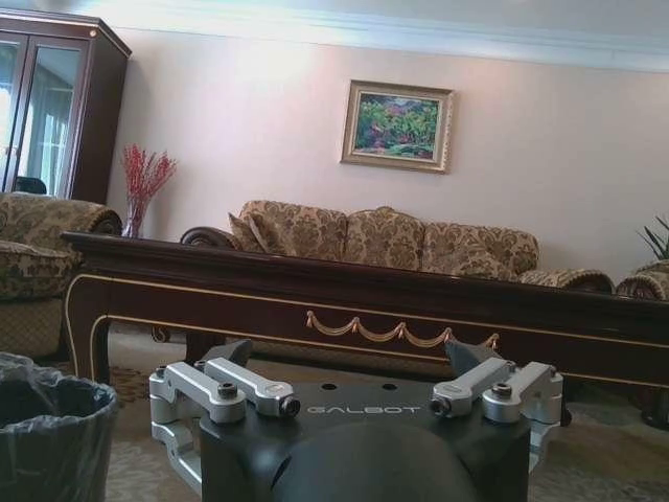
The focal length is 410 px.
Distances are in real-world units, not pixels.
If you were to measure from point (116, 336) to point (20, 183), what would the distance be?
5.018 feet

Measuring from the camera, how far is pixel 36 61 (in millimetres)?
2907

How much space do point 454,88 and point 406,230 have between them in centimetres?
124.8

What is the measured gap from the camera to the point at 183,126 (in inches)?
127.26

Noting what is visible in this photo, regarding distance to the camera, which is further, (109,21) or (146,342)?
(109,21)

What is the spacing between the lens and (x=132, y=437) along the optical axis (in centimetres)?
106.0

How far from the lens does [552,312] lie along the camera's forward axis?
3.129ft

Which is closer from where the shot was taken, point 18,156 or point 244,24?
point 18,156

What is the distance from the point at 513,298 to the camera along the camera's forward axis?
94.9cm

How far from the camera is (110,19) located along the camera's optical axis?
3.32m

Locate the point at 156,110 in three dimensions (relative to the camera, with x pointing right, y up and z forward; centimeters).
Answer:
(-138.0, 114.6, 325.1)

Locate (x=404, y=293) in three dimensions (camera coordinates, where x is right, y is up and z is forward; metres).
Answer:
(0.177, -0.093, 0.972)

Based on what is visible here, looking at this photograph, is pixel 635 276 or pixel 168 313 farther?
pixel 635 276

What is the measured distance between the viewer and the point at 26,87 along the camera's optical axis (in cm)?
288.3

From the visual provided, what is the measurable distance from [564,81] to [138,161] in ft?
10.73

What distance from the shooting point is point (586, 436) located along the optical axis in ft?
4.95

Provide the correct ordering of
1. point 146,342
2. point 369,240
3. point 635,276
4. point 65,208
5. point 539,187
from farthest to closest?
point 539,187 > point 369,240 > point 146,342 > point 635,276 > point 65,208

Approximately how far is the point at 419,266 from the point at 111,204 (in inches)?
94.08

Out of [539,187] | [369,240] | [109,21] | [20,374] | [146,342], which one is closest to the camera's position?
[20,374]

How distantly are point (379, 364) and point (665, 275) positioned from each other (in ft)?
4.46

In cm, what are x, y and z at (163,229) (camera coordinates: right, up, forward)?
(-128.5, 18.9, 317.4)

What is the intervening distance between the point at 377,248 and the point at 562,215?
57.28 inches

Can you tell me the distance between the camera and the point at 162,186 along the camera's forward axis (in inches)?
125.76
